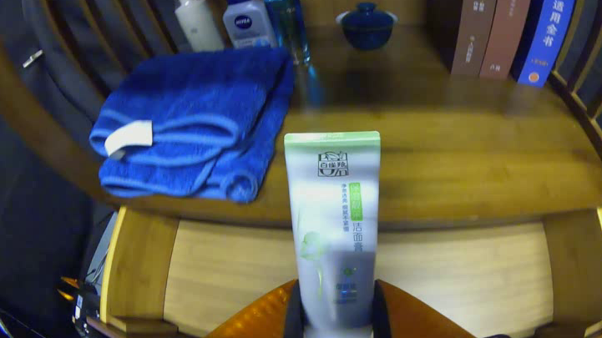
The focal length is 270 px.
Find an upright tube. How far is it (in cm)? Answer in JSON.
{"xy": [333, 228], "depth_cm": 10.6}
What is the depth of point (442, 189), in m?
0.199
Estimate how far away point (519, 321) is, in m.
0.218
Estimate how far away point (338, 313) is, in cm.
11.1
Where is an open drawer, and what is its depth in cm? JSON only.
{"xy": [467, 278], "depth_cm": 25.9}
